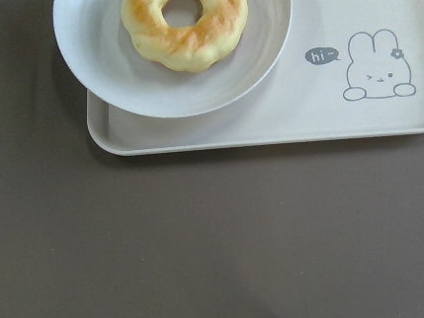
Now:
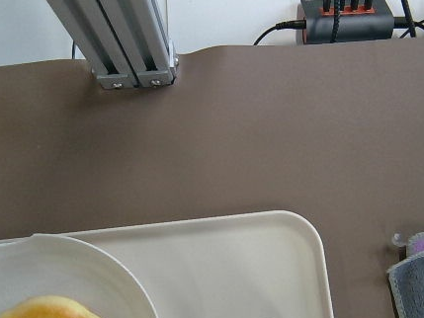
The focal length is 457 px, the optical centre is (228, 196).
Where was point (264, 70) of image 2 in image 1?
out of view
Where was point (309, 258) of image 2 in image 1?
out of view
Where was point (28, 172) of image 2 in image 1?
out of view
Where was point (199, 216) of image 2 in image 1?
out of view
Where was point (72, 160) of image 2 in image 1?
out of view
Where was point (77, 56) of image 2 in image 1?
out of view
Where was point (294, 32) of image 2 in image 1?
out of view
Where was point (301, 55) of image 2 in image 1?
out of view
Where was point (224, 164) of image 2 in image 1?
out of view
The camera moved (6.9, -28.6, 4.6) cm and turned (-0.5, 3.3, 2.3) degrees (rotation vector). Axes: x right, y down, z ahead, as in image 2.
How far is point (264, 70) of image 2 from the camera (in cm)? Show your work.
Same point in image 1: out of view, so can't triangulate
Depth ≈ 40.4 cm
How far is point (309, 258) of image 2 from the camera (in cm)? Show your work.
Same point in image 1: out of view, so can't triangulate
Depth ≈ 37.0 cm
